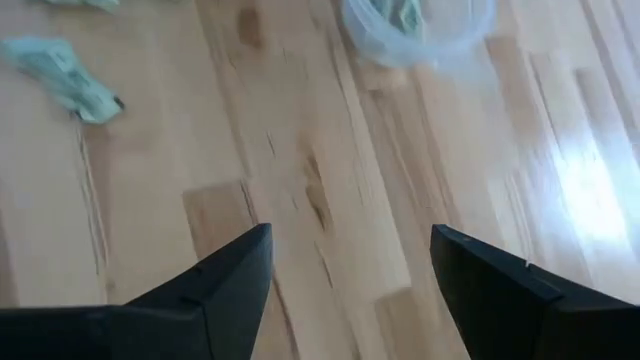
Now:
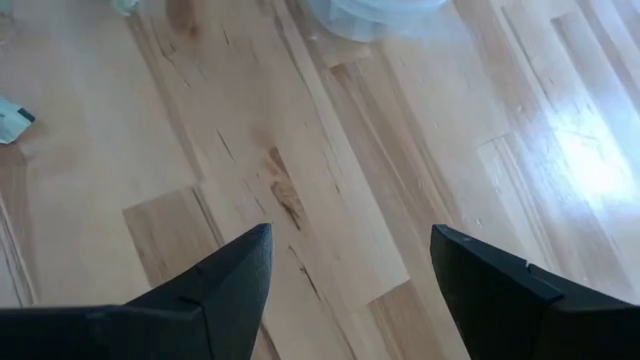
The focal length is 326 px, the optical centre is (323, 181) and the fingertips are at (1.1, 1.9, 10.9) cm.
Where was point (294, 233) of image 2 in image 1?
[319, 232]
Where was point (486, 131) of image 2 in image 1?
[497, 168]
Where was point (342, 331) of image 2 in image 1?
[350, 324]
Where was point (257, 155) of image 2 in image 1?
[297, 160]
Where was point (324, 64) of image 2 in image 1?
[364, 87]
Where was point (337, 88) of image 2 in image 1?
[373, 109]
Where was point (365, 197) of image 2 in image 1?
[383, 208]
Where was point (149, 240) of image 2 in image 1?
[201, 223]
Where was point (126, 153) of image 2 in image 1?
[190, 145]
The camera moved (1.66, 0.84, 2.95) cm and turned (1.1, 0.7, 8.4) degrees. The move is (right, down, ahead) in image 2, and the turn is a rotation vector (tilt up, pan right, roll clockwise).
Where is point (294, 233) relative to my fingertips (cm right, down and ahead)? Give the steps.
Same point in image 1: (319, 232)
Lens distortion: small
With the camera's turn undone = (319, 232) rotated by (-1.1, -0.7, -8.4) degrees = (323, 239)
Disparity in x = 323 - 294 = 29 px
Pixels from centre = 323 - 323 = 0 px
Depth = (focal length · move right - pixels from centre · move ahead) / disparity = (326 · 1.66 - 0 · 2.95) / 29 = (541.16 - 0) / 29 = 541.16 / 29 = 18.7 cm
Right of the camera = (x - centre x) · depth / focal length = (294 - 323) · 18.7 / 326 = -1.7 cm
Down from the camera = (y - centre y) · depth / focal length = (233 - 181) · 18.7 / 326 = 3.0 cm
From the fingertips = (right, down, depth) - fingertips = (-1.7, 3.0, 18.7) - (1.1, 1.9, 10.9) = (-2.8, 1.1, 7.8) cm
Between the fingers? no
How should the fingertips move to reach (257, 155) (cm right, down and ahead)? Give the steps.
Same point in image 1: (297, 160)
Lens distortion: small
With the camera's turn undone = (297, 160) rotated by (-1.1, -0.7, -8.4) degrees = (291, 171)
Disparity in x = 291 - 257 = 34 px
Pixels from centre = 291 - 323 = -32 px
Depth = (focal length · move right - pixels from centre · move ahead) / disparity = (326 · 1.66 - (-32) · 2.95) / 34 = (541.16 - (-94.4)) / 34 = 635.56 / 34 = 18.7 cm
Right of the camera = (x - centre x) · depth / focal length = (257 - 323) · 18.7 / 326 = -3.8 cm
Down from the camera = (y - centre y) · depth / focal length = (155 - 181) · 18.7 / 326 = -1.5 cm
From the fingertips = (right, down, depth) - fingertips = (-3.8, -1.5, 18.7) - (1.1, 1.9, 10.9) = (-4.9, -3.4, 7.8) cm
Between the fingers? no
